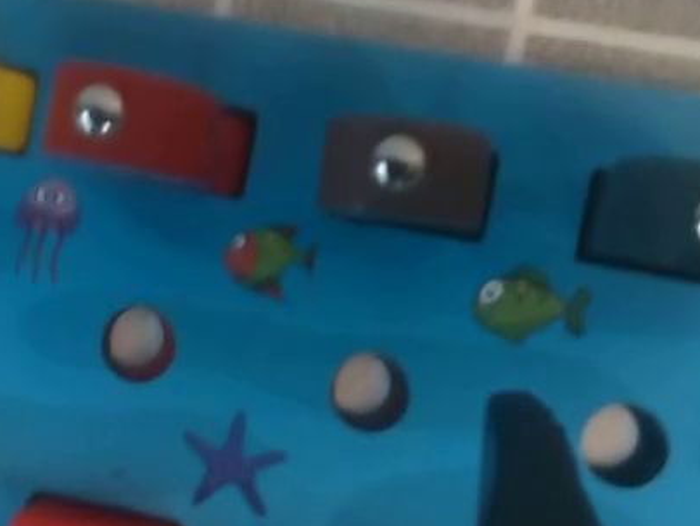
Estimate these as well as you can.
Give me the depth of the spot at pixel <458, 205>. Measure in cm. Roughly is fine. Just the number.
14
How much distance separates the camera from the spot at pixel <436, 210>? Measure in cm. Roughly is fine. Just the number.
14
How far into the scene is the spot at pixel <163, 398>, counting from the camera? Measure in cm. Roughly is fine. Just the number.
17
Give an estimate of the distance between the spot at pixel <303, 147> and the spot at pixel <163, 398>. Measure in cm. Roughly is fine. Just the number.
5
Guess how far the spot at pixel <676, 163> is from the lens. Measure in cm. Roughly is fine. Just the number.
13
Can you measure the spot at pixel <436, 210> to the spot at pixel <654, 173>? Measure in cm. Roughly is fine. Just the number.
3
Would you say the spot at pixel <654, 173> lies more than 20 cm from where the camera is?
Nope
